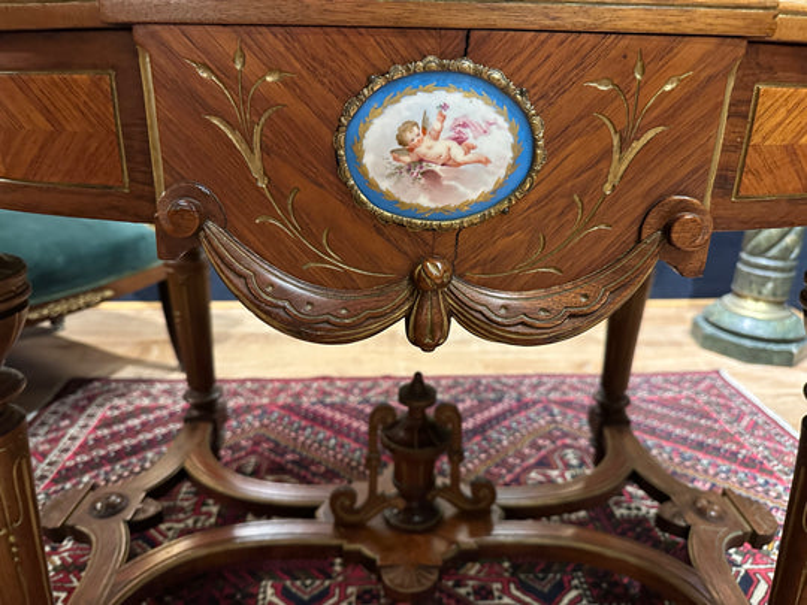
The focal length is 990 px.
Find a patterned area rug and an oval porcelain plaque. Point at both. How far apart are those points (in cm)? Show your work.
Patterned area rug: pixel (496, 450), depth ~ 129.5 cm
Oval porcelain plaque: pixel (440, 144), depth ~ 58.5 cm
Difference in the image plane ~ 30.4 cm
Depth difference = 129.5 - 58.5 = 71.0 cm
Straight-line distance = sqrt(difference in the image plane**2 + depth difference**2) = sqrt(30.4**2 + 71.0**2) = 77.2 cm
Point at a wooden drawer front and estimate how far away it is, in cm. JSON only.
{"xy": [345, 245], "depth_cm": 61.9}
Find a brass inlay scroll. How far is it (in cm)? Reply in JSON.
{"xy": [254, 159], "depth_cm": 59.9}
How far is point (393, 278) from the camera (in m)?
0.627
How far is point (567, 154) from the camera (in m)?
0.602
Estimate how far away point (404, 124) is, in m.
0.582
